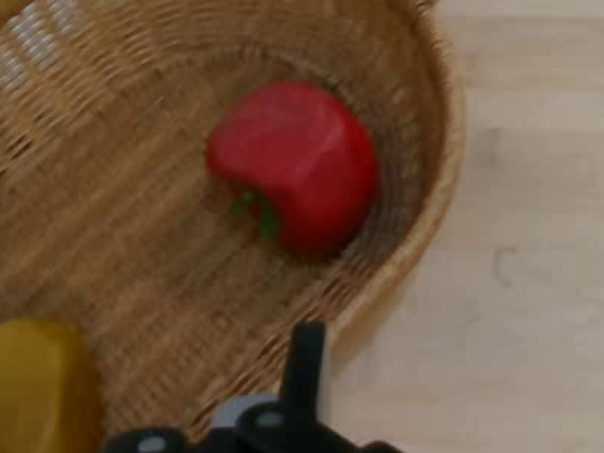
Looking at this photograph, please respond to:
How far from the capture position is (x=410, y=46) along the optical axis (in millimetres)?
445

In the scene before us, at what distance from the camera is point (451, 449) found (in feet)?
1.373

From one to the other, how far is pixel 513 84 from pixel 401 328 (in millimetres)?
150

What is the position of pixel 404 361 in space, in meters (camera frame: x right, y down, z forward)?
(0.049, 0.064, 0.438)

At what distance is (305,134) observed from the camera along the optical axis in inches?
16.07

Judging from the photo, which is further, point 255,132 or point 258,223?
point 258,223

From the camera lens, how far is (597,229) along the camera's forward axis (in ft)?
1.467

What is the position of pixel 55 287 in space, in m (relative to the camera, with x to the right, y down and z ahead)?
(-0.125, 0.030, 0.478)

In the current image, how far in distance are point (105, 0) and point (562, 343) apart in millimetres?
302

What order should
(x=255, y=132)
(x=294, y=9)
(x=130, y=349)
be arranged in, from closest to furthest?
(x=255, y=132)
(x=130, y=349)
(x=294, y=9)

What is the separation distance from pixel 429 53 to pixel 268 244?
0.124 m

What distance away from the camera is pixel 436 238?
0.461m

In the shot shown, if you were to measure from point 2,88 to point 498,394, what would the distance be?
30.3cm

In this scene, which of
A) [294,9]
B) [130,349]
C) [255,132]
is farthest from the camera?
[294,9]

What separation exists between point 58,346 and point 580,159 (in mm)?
269

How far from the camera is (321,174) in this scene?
40.4cm

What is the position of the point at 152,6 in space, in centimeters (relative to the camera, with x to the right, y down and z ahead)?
(-8.3, -12.3, 51.3)

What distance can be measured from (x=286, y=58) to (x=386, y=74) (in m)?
0.065

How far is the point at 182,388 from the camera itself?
442 millimetres

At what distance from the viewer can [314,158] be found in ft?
1.325

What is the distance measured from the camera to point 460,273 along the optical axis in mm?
451

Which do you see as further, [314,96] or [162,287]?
[162,287]
